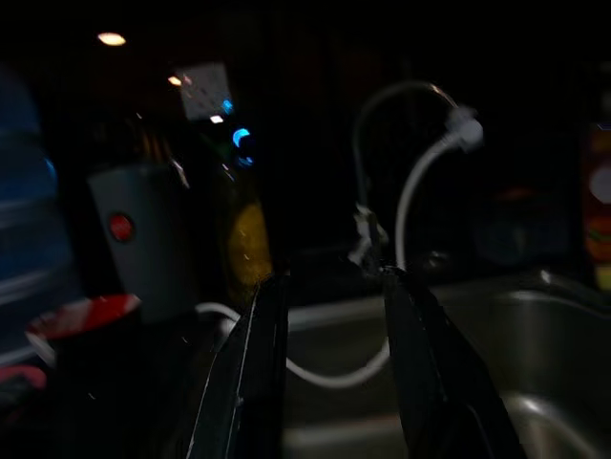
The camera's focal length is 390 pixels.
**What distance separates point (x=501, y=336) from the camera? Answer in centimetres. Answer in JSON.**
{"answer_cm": 59.0}

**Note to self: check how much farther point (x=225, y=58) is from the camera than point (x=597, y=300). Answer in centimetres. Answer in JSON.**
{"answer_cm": 14.6}

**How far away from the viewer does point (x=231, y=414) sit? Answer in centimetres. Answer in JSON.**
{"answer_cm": 6.2}

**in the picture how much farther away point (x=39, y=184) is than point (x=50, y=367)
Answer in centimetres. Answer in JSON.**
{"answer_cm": 18.4}

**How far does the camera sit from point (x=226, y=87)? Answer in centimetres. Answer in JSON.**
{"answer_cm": 66.6}

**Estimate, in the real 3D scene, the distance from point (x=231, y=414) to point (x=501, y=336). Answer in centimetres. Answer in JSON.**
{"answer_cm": 63.2}

